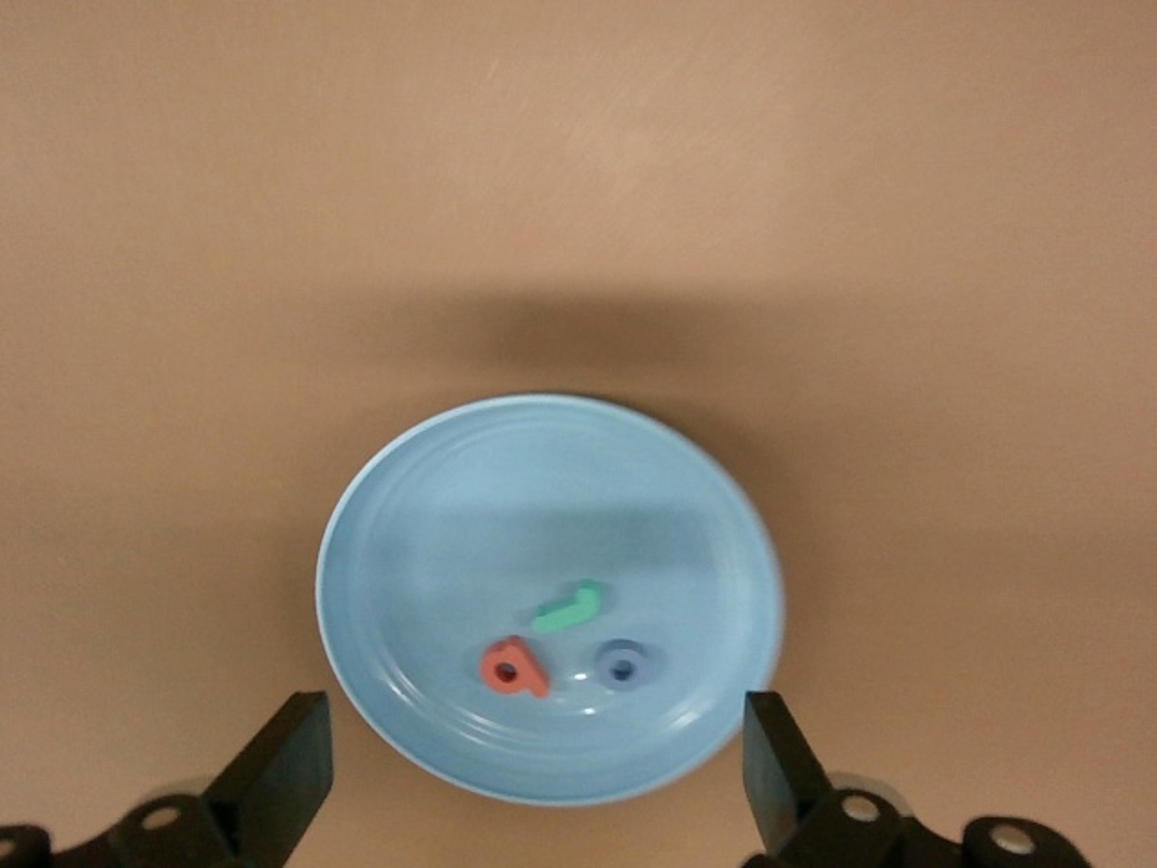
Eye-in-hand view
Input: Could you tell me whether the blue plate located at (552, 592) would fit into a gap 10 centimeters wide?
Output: No.
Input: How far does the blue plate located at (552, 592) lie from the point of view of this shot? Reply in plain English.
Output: The camera sees the blue plate located at (552, 592) at a depth of 0.316 meters.
